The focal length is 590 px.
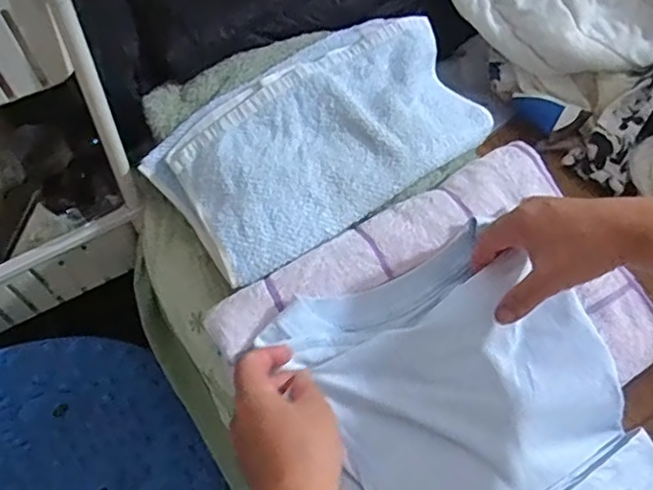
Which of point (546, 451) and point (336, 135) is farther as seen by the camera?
point (336, 135)

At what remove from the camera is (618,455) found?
0.466 m

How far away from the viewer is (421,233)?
51.8 cm

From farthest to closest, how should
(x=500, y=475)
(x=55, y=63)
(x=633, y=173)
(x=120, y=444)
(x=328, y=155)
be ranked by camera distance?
(x=120, y=444) → (x=633, y=173) → (x=328, y=155) → (x=55, y=63) → (x=500, y=475)

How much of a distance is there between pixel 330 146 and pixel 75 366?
1.351 ft

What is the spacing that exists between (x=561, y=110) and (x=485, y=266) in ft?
0.857

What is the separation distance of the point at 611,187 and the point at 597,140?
2.02 inches

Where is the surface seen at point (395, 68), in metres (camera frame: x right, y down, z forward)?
(0.069, -0.177, 0.596)

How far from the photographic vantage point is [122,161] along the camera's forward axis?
1.847 ft

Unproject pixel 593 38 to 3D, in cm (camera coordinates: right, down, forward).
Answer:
(27.9, -21.6, 61.9)

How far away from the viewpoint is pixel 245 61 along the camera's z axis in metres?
0.595

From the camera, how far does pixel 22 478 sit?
74.2cm

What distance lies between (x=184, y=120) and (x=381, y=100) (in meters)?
0.193

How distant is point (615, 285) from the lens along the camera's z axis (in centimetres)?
51.3

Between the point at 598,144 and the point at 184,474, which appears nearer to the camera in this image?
the point at 598,144

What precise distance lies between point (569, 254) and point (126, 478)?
680mm

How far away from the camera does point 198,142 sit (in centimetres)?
56.6

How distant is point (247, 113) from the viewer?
56.9cm

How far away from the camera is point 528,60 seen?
64.4 cm

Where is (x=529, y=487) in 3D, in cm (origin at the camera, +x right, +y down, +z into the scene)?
(15.1, 18.1, 43.9)

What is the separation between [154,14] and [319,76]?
171mm

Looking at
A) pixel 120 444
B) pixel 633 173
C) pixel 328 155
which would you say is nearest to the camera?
pixel 328 155

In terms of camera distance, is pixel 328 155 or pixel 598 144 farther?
pixel 598 144
